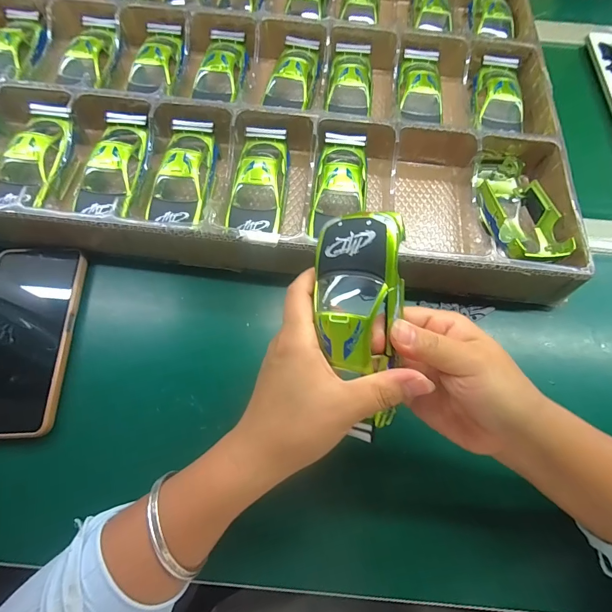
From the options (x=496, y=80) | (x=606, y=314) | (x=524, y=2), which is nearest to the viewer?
(x=606, y=314)

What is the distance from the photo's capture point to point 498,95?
36.5 centimetres

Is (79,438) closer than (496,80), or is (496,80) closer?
(79,438)

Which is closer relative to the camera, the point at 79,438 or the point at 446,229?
the point at 79,438

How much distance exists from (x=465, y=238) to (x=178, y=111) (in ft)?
1.028

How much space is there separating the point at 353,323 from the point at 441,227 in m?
0.206

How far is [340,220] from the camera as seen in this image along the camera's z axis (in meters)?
0.206

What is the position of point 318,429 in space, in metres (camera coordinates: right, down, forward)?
(0.007, 0.066, 0.181)

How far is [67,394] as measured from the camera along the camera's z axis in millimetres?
283

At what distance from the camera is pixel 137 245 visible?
306 mm

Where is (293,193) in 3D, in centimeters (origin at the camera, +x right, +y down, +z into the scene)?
(-1.3, -12.0, 36.0)

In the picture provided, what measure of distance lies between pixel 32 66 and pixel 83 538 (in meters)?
0.493

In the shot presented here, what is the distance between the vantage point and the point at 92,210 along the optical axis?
0.310m

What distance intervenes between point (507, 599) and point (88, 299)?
41.5cm

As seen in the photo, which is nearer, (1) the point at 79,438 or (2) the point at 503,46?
(1) the point at 79,438

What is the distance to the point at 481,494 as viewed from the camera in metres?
0.257

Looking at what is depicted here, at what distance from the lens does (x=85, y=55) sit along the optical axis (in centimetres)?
37.3

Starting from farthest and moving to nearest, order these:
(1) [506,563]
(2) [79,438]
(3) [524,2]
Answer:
(3) [524,2] → (2) [79,438] → (1) [506,563]

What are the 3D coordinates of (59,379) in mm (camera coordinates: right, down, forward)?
(-201, 60, 277)

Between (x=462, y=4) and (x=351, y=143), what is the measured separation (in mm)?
314

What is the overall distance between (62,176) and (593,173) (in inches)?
23.58

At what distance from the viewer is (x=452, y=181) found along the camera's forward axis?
0.363 meters

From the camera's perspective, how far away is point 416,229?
0.341 metres
